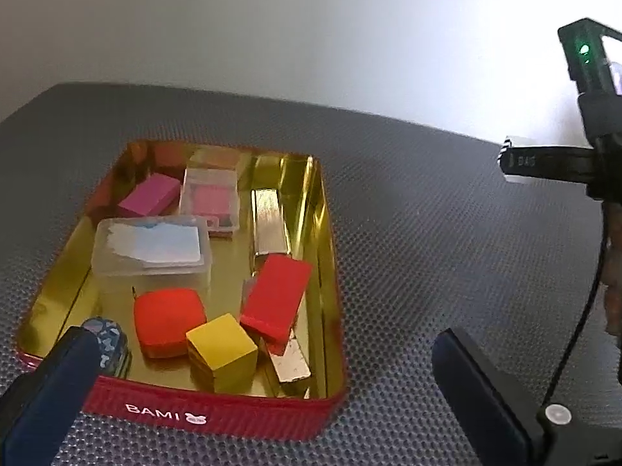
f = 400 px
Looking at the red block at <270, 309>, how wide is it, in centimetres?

3.2 centimetres

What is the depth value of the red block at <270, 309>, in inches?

9.4 inches

